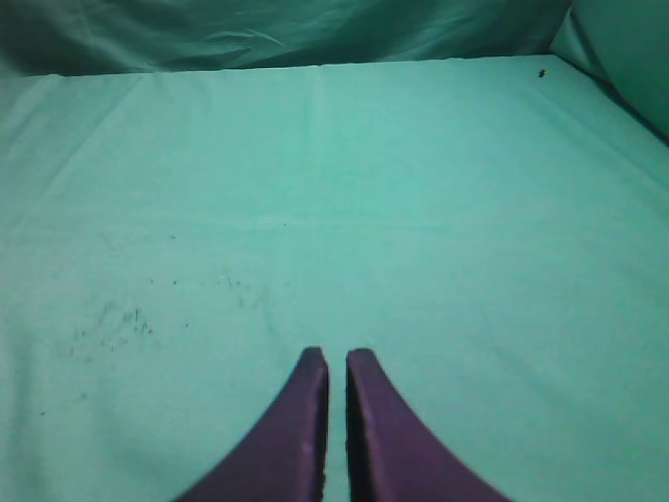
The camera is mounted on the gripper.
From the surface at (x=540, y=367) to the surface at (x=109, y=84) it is 60.3cm.
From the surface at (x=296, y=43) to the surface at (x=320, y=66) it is 5.6cm.
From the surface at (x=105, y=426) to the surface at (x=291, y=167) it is 26.3cm.
